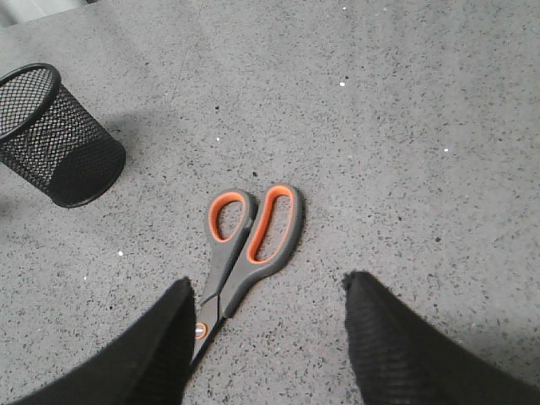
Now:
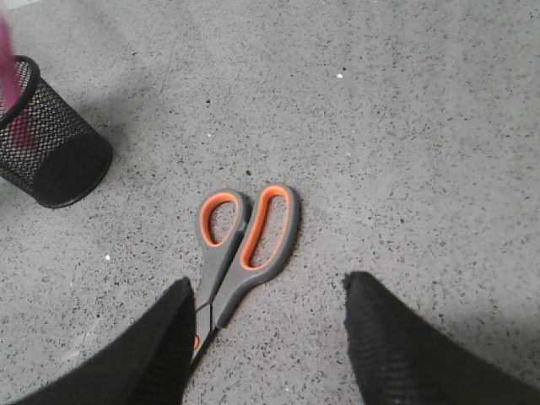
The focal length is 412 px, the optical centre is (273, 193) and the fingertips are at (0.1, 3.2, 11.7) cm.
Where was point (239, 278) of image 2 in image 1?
[245, 272]
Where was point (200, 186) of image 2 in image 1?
[209, 187]
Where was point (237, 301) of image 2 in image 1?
[243, 292]
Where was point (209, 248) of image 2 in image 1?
[217, 243]
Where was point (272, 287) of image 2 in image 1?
[277, 280]
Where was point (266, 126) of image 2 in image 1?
[272, 130]
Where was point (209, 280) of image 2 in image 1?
[217, 273]
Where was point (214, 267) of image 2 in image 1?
[222, 261]
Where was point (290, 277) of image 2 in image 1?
[294, 270]
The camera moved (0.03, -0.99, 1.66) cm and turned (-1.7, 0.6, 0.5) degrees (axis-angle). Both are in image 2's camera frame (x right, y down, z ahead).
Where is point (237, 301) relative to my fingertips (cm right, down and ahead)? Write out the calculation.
Match in image 1: (243, 292)
Lens distortion: small
Corrected for the turn = (243, 292) rotated by (1.7, -0.6, -0.5) degrees = (240, 280)
Shift in y = 280 − 301 = -21 px
Pixels from centre = 280 − 193 = 87 px
Depth = (focal length × move down − pixels from centre × move ahead) ÷ shift = (412 × (-0.99) − 87 × 1.66) ÷ (-21) = (-407.88 − 144.42) ÷ (-21) = -552.3 ÷ (-21) = 26.3 cm
Right of the camera = (x − centre x) × depth ÷ focal length = (237 − 273) × 26.3 ÷ 412 = -2.3 cm
Down from the camera = (y − centre y) × depth ÷ focal length = (301 − 193) × 26.3 ÷ 412 = 6.9 cm
Offset = (right, down, depth) − fingertips = (-2.3, 6.9, 26.3) − (0.1, 3.2, 11.7) = (-2.4, 3.7, 14.6) cm
Would closing now pinch that exact spot? no
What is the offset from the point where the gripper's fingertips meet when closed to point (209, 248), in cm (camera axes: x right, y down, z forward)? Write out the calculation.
Match in image 1: (217, 243)
Lens distortion: small
Corrected for the turn = (217, 243) rotated by (1.7, -0.6, -0.5) degrees = (213, 231)
Shift in y = 231 − 248 = -17 px
Pixels from centre = 231 − 193 = 38 px
Depth = (focal length × move down − pixels from centre × move ahead) ÷ shift = (412 × (-0.99) − 38 × 1.66) ÷ (-17) = (-407.88 − 63.08) ÷ (-17) = -470.96 ÷ (-17) = 27.7 cm
Right of the camera = (x − centre x) × depth ÷ focal length = (209 − 273) × 27.7 ÷ 412 = -4.3 cm
Down from the camera = (y − centre y) × depth ÷ focal length = (248 − 193) × 27.7 ÷ 412 = 3.7 cm
Offset = (right, down, depth) − fingertips = (-4.3, 3.7, 27.7) − (0.1, 3.2, 11.7) = (-4.4, 0.5, 16.0) cm
Would closing now pinch that exact spot? no
